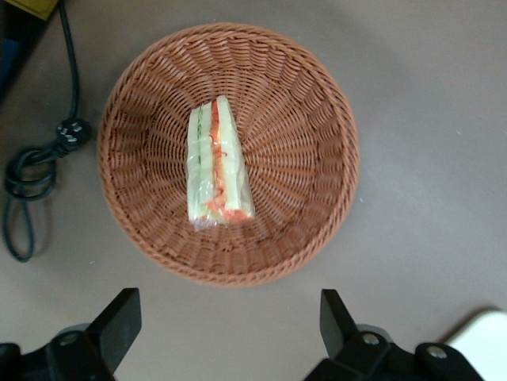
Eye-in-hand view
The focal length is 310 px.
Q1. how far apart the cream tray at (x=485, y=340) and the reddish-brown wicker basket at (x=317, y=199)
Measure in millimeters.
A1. around 314 millimeters

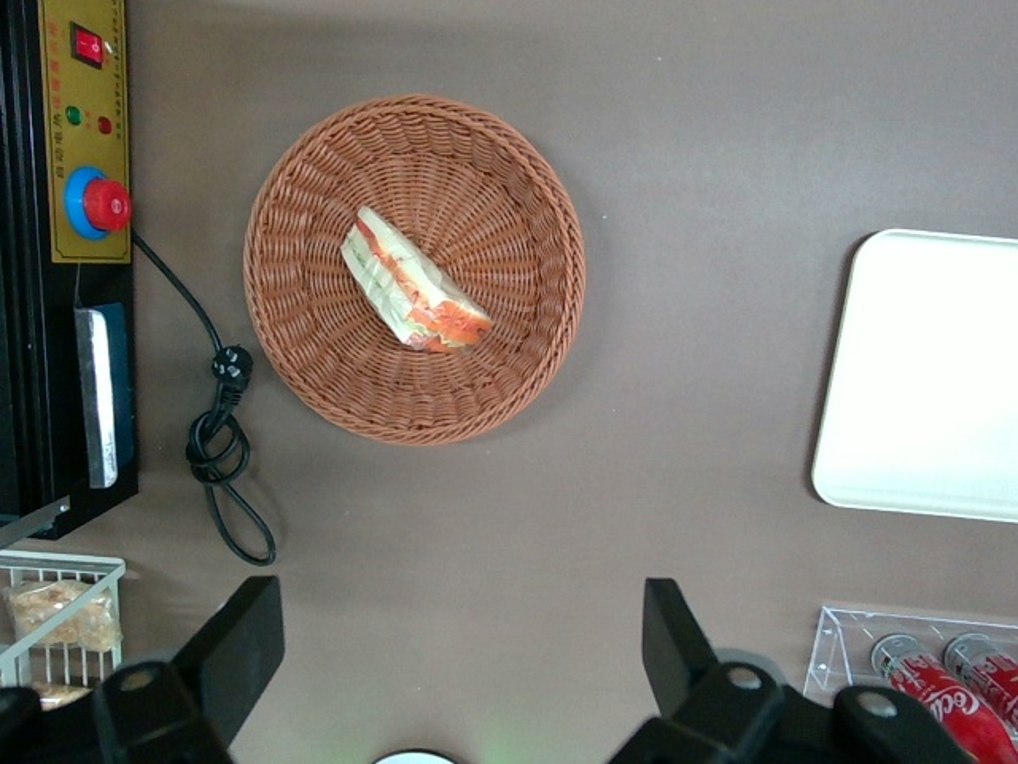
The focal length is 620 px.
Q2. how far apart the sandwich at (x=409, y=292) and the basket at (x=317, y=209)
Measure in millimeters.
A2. around 158 millimeters

